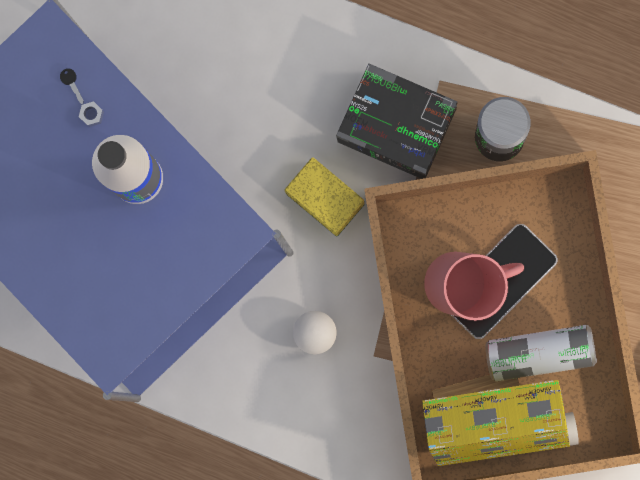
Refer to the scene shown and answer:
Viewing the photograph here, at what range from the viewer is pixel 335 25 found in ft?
7.992

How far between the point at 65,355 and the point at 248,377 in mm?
245

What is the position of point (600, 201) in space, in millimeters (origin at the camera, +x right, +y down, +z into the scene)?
(357, -49, 2318)

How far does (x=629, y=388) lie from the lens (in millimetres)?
2292

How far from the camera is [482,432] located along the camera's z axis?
2.222m

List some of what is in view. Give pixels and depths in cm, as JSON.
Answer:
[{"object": "mug", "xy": [468, 284], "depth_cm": 236.9}, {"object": "key", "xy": [70, 81], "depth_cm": 219.5}]

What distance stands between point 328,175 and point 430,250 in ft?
0.549

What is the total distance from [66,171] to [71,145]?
1.26 inches

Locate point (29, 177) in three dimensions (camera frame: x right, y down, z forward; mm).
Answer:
(-350, -75, 2190)

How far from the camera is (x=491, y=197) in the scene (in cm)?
239.7

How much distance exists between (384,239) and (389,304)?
0.116 m

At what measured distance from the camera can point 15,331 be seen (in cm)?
241.5

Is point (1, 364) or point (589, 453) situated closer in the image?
point (589, 453)

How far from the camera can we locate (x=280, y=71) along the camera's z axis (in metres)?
2.433

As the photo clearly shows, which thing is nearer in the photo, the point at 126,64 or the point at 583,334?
the point at 583,334

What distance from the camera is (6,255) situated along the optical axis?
2.181 meters

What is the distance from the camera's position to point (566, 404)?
93.13 inches

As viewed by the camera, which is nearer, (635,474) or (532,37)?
(635,474)
